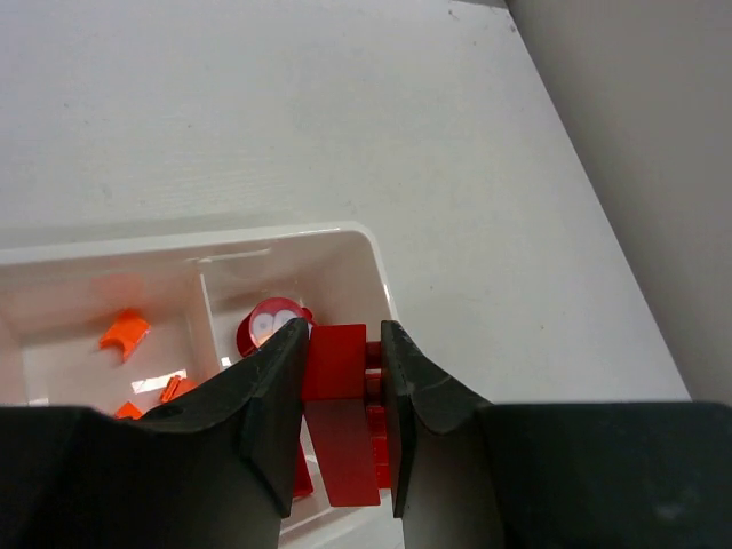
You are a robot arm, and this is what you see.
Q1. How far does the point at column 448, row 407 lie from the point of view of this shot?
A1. ~7.8 centimeters.

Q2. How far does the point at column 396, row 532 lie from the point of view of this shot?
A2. ~29.4 centimeters.

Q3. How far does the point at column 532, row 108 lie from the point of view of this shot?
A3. ~52.5 centimeters.

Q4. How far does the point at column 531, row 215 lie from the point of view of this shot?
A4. ~46.0 centimeters.

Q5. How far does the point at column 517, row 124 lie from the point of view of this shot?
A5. ~50.0 centimeters.

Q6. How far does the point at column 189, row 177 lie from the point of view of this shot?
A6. ~30.7 centimeters.

